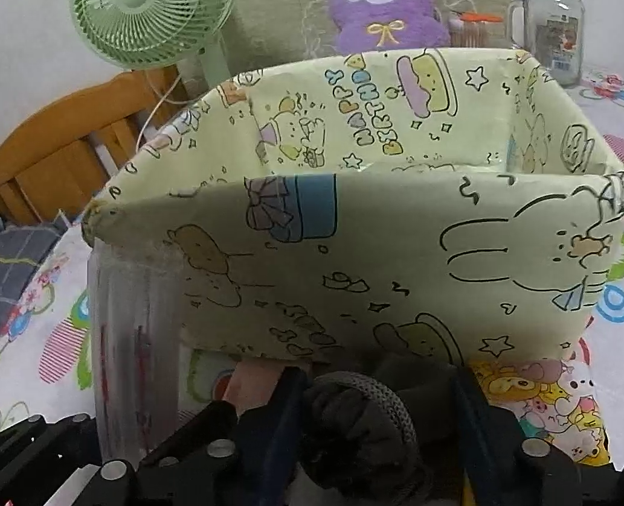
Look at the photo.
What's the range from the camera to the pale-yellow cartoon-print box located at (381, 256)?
Estimated at 10.7 cm.
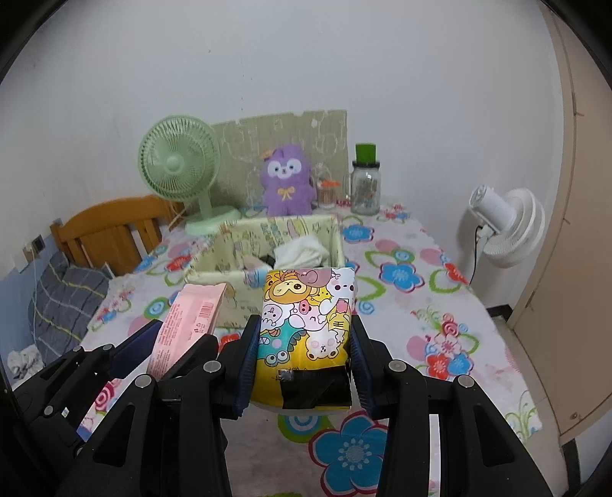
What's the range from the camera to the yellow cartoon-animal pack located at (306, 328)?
Estimated at 10.6 cm.
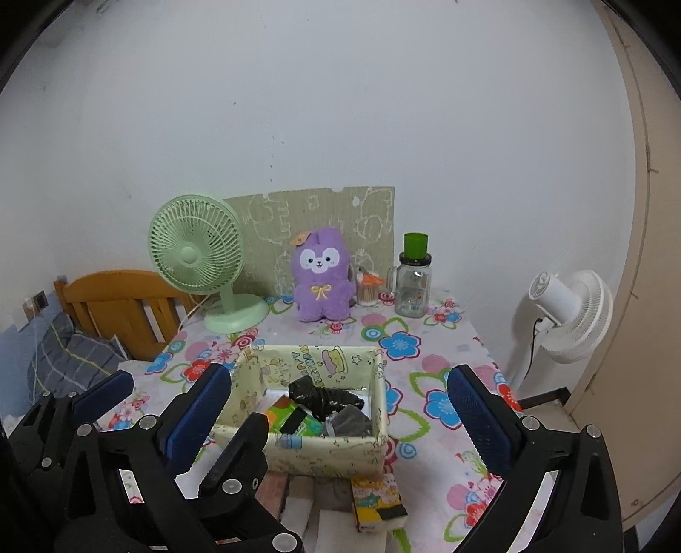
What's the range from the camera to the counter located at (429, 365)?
Estimated at 44.6 cm.
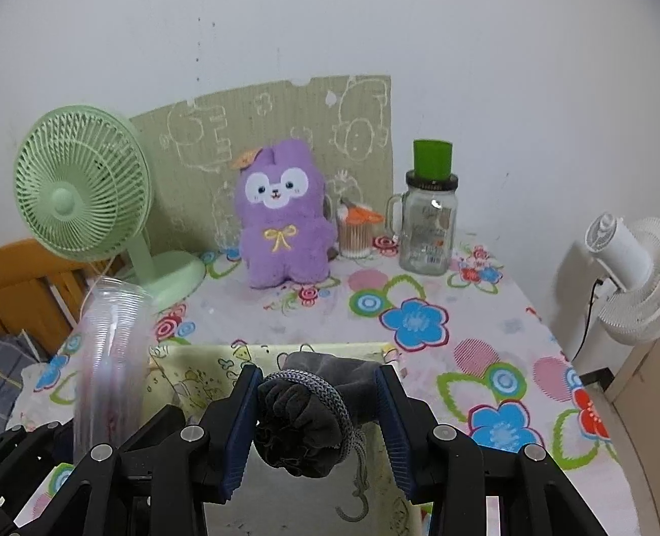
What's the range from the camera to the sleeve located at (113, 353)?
Estimated at 9.2 cm.
